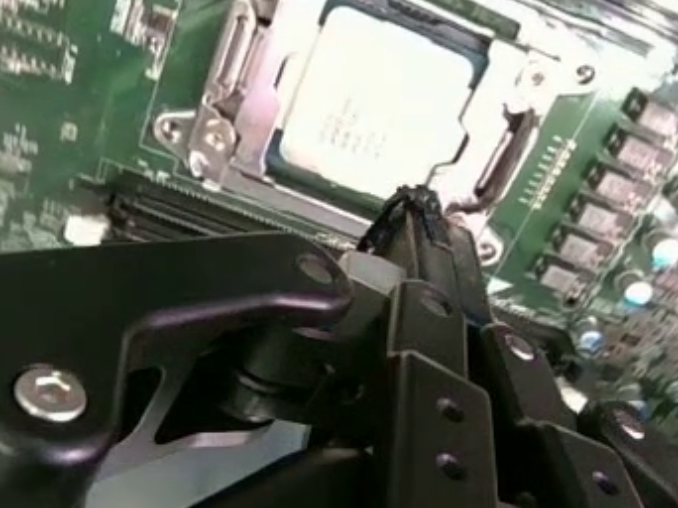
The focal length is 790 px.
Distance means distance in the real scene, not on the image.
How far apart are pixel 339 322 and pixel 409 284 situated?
0.02 m

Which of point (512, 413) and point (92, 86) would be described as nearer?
point (512, 413)

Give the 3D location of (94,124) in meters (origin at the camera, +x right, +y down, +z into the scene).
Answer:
(-0.066, -0.035, 0.217)

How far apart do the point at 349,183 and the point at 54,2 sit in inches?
3.42

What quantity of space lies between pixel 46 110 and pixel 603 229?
0.16 metres

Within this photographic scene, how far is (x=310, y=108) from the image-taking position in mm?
204

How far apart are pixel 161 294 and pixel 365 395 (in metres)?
0.03

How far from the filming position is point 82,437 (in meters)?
0.07

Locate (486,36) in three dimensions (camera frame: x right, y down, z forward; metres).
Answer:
(0.037, -0.053, 0.195)

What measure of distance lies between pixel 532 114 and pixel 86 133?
12.0cm

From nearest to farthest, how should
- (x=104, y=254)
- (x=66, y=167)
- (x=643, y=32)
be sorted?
1. (x=104, y=254)
2. (x=643, y=32)
3. (x=66, y=167)

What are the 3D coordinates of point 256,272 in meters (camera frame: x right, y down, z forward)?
(-0.011, 0.003, 0.107)

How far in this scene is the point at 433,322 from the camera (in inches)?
4.60

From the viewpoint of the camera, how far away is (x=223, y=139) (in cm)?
21.2

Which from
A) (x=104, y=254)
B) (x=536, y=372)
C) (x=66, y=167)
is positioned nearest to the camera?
(x=104, y=254)

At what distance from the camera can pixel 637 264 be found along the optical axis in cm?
23.1

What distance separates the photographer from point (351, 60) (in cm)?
19.8

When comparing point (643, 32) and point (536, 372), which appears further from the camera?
point (643, 32)

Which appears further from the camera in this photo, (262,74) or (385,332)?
(262,74)

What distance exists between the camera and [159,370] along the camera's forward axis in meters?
0.10

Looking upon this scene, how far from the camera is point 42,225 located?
0.23 meters

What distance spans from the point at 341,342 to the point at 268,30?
110 millimetres

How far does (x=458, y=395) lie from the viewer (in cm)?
9.8
